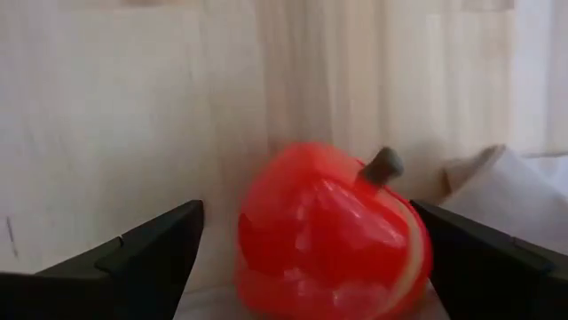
> What lateral offset do the fingertips have to make up to be aligned with the red toy pepper at pixel (333,233), in mm?
Best guess: 2 mm right.
> What's the z-distance of the red toy pepper at pixel (333,233) from the camera, in mm?
About 71 mm.
